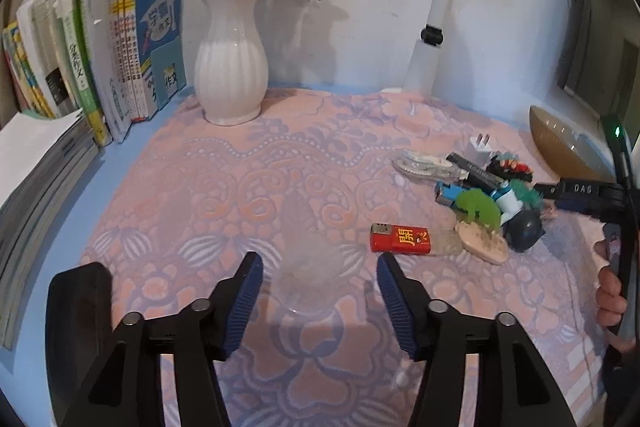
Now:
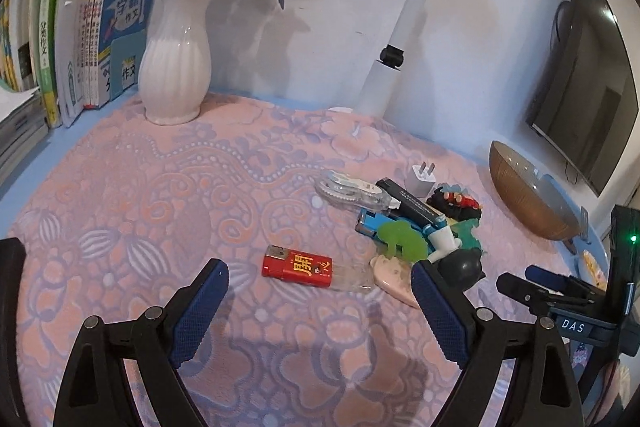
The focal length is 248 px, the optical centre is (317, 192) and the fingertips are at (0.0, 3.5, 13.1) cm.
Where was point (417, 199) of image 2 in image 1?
[480, 169]
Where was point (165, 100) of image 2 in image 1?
[229, 100]
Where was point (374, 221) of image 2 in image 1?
[450, 192]
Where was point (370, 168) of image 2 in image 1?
[433, 144]
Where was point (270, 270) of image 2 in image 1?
[379, 246]
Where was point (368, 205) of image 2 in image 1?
[443, 178]
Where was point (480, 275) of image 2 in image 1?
[541, 232]
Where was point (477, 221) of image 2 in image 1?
[530, 184]
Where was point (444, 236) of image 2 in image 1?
[509, 200]
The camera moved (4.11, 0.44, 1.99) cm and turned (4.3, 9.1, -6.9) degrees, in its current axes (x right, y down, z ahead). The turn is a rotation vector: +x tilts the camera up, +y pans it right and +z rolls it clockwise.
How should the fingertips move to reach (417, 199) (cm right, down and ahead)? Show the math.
Match in image 1: (480, 169)
Lens distortion: too large to triangulate
Depth ≈ 23.4 cm
Right of the camera ≈ 10.0 cm
Down from the camera ≈ 0.7 cm
Offset = (right, down, depth) − fingertips = (10.0, 0.7, 23.4) − (0.0, 3.5, 13.1) = (10.0, -2.8, 10.3) cm
Is that point where the fingertips would close? no
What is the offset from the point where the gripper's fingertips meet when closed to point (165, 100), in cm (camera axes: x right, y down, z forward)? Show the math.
Match in image 1: (229, 100)
Lens distortion: too large to triangulate
Depth ≈ 21.9 cm
Right of the camera ≈ -16.4 cm
Down from the camera ≈ -10.0 cm
Offset = (right, down, depth) − fingertips = (-16.4, -10.0, 21.9) − (0.0, 3.5, 13.1) = (-16.4, -13.5, 8.8) cm
Is that point where the fingertips would close? no
